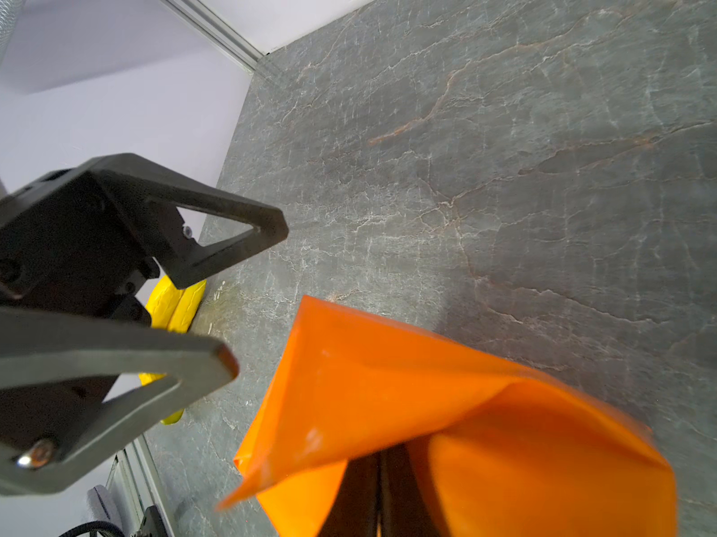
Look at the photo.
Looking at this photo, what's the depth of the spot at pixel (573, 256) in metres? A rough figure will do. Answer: 0.18
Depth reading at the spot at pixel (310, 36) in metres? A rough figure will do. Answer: 0.49
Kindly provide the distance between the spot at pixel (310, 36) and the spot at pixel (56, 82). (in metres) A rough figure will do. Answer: 0.39
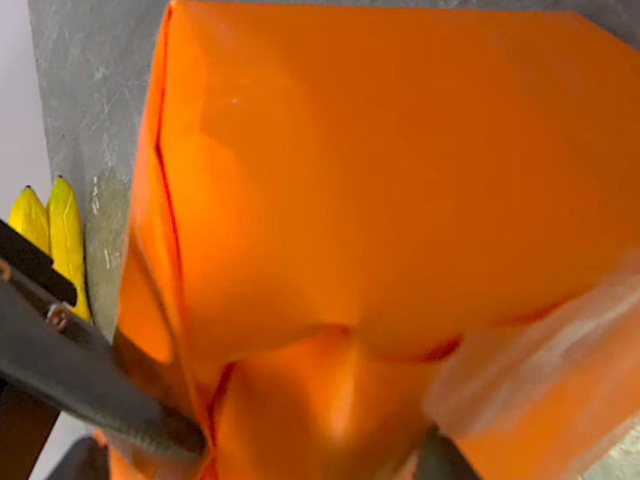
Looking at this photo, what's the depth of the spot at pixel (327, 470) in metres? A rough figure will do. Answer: 0.09
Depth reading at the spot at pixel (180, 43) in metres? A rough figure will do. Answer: 0.11
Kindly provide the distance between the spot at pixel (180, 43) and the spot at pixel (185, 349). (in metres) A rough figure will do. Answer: 0.05
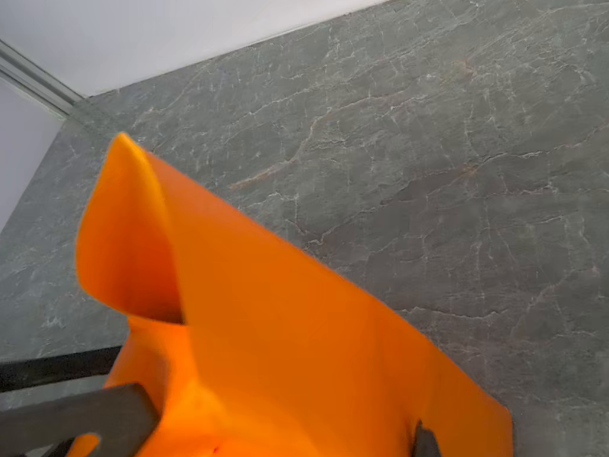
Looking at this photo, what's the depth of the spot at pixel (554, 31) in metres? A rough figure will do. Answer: 0.27
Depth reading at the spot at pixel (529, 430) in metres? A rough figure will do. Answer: 0.18
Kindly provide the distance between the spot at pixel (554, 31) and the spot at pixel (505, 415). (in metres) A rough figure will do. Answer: 0.26
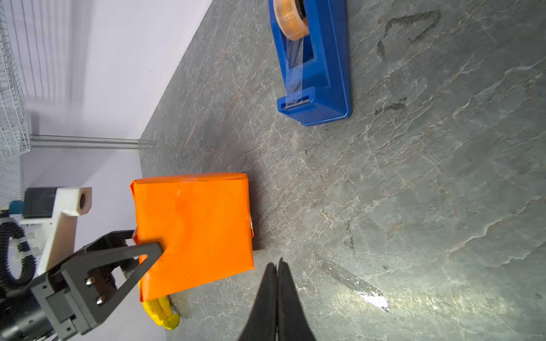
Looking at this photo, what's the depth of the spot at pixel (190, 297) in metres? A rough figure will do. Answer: 0.50
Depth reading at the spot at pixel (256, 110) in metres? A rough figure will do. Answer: 0.31
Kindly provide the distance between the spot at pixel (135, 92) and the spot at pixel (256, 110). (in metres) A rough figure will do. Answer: 0.49
